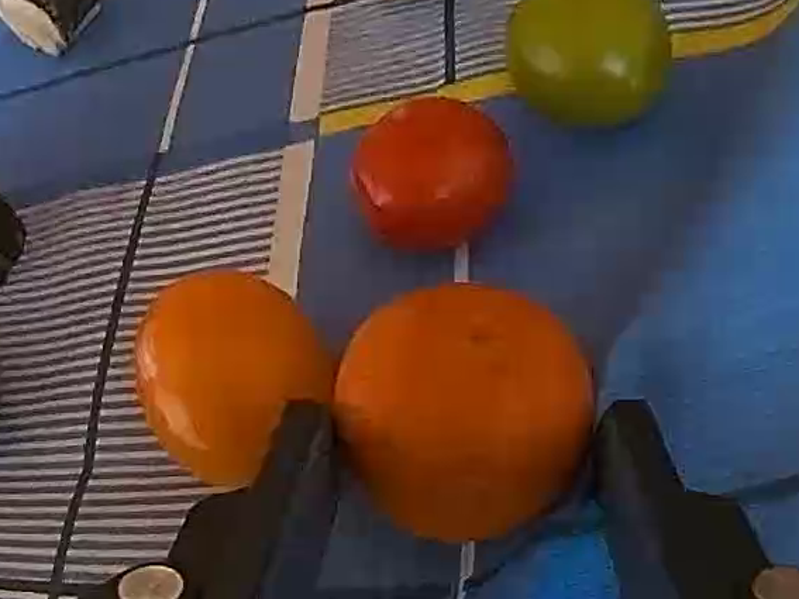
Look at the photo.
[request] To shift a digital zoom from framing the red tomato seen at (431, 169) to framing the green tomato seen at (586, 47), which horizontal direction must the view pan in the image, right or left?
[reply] Right
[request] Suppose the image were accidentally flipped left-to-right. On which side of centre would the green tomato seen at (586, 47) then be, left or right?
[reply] Left
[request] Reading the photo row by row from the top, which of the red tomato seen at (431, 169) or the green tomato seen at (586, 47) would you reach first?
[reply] The green tomato
